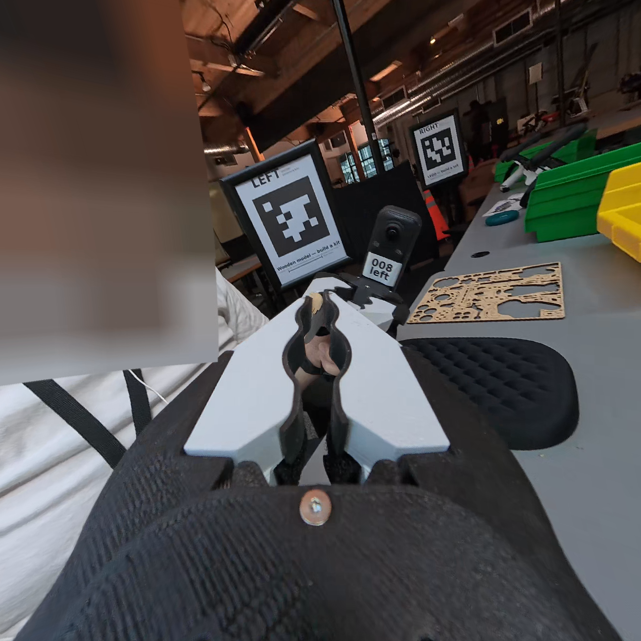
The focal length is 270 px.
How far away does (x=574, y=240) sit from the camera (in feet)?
1.52

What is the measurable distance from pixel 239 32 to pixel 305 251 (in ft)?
15.94

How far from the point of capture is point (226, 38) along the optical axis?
3709mm

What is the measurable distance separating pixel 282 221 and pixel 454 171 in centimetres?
119.5

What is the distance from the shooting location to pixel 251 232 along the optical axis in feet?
2.25

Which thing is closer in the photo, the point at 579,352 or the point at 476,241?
the point at 579,352

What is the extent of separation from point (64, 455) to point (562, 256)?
65.8 centimetres

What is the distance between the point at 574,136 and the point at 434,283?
575 millimetres

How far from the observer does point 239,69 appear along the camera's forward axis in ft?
13.30

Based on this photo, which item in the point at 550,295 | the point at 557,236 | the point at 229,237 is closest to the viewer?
the point at 550,295

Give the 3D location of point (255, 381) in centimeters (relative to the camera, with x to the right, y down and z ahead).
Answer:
(-2.0, 1.9, 8.2)

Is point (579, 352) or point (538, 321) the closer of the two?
point (579, 352)

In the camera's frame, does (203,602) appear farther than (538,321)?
No

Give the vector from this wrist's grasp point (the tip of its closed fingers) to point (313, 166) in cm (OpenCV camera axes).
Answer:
(-1.4, -36.1, 50.1)

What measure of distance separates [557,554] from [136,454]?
0.284ft

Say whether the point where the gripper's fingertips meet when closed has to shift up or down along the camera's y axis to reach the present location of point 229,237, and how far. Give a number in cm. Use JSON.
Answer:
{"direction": "up", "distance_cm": 133.5}

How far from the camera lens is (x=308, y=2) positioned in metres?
3.51

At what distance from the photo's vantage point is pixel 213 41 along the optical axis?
3.64 meters

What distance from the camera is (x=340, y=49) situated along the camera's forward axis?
425.3 cm

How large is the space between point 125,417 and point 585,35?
7.67 m

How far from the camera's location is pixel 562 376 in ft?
0.70

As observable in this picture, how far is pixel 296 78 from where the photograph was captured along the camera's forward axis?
4.55 metres

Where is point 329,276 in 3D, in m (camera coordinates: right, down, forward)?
(0.008, -0.043, 0.267)

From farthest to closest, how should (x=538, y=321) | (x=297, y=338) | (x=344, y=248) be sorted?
(x=344, y=248) > (x=538, y=321) > (x=297, y=338)

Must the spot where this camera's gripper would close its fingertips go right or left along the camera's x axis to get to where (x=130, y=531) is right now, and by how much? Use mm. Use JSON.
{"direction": "left", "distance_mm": 34}

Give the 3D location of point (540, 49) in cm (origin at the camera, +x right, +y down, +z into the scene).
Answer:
(400.0, -492.9, 489.3)

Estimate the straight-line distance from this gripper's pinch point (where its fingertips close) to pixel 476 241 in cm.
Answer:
67.5
